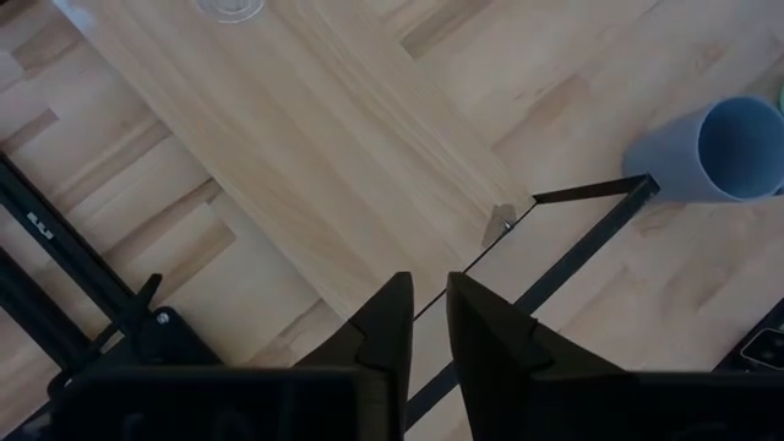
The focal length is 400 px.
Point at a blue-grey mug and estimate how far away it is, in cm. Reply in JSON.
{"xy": [712, 157], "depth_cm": 38.6}
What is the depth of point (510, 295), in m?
0.405
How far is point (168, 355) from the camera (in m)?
0.336
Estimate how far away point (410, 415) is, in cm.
22.3
